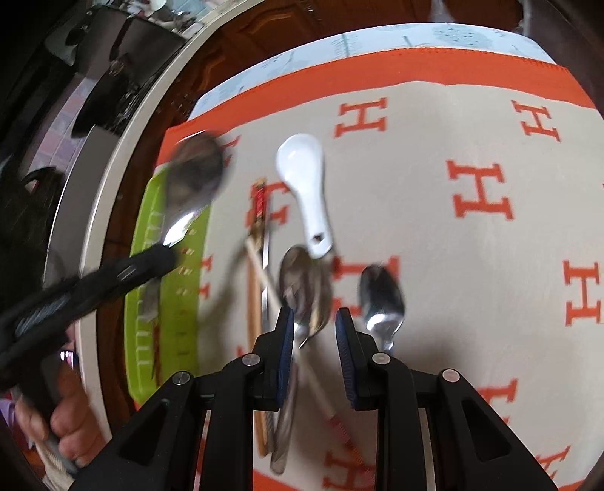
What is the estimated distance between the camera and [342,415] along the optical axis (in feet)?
0.441

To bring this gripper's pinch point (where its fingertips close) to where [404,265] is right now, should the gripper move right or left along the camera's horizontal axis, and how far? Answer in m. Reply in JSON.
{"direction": "right", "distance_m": 0.057}

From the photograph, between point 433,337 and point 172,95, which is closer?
point 433,337

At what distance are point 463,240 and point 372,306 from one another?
0.072 meters

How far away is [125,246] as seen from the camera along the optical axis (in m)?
0.371

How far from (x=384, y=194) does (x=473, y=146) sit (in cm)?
8.5

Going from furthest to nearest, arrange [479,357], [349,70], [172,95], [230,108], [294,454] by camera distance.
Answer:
1. [172,95]
2. [230,108]
3. [349,70]
4. [294,454]
5. [479,357]

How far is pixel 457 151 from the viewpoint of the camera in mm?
134

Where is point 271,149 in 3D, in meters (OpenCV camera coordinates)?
(-0.040, -0.111, 0.214)

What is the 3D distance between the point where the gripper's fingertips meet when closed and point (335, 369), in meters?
0.043

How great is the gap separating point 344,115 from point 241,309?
0.649 ft

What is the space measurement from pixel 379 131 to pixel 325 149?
0.049 m

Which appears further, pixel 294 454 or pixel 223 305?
pixel 223 305

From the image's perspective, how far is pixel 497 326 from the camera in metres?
0.104

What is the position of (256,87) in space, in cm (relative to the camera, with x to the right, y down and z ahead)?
(-8.0, -25.0, 26.2)

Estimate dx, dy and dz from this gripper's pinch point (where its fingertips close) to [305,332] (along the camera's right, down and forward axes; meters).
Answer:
(-0.005, 0.013, 0.025)

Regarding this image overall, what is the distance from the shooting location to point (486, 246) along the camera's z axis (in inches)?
4.60

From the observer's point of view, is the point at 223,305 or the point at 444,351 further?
the point at 223,305

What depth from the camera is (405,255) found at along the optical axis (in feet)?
0.460

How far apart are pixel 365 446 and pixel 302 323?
10.4 centimetres

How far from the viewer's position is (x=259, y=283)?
0.606ft

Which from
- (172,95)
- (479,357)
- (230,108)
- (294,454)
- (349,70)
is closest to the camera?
(479,357)

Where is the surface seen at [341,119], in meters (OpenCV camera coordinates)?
(0.027, -0.127, 0.183)

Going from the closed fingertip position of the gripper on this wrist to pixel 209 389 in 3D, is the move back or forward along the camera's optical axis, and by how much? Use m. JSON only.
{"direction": "back", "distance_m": 0.064}

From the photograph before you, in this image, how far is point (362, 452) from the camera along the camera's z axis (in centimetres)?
12.1

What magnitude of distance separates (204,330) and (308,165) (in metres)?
0.182

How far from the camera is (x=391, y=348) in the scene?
0.433ft
